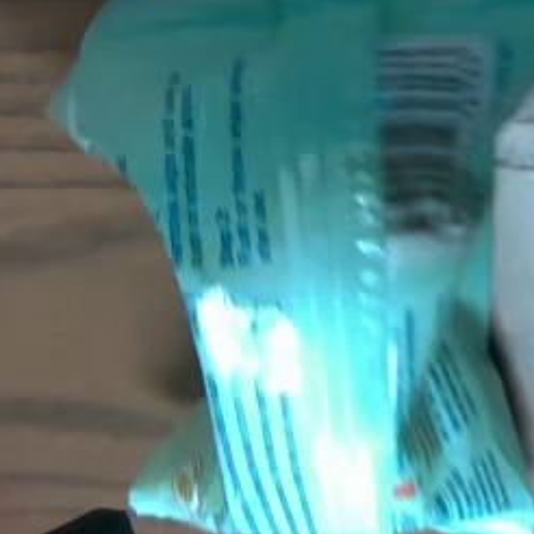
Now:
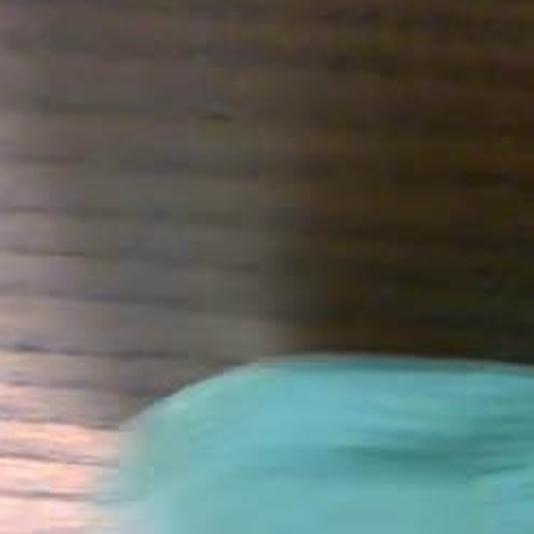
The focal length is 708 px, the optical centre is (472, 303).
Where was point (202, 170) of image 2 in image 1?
out of view
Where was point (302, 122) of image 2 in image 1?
out of view
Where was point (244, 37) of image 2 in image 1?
out of view
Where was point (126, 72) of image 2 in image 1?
out of view
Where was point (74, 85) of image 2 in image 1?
out of view
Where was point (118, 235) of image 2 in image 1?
out of view
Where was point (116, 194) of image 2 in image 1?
out of view
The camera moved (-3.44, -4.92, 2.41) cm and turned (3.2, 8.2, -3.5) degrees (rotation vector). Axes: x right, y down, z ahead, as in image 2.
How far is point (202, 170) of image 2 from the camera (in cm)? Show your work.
In image 1: out of view, so can't triangulate
Depth by eye: about 7.8 cm
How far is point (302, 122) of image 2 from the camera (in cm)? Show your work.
In image 1: out of view, so can't triangulate
Depth by eye: about 7.5 cm
